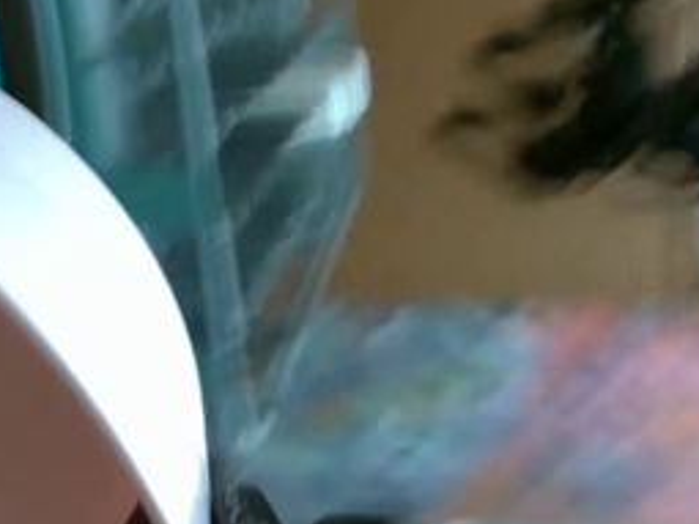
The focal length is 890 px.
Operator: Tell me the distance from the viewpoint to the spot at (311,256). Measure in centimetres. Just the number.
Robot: 68.7
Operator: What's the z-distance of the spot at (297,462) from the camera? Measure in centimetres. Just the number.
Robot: 116.7
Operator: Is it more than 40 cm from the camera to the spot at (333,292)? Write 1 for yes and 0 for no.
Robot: 1
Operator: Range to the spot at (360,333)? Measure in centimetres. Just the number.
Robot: 112.6
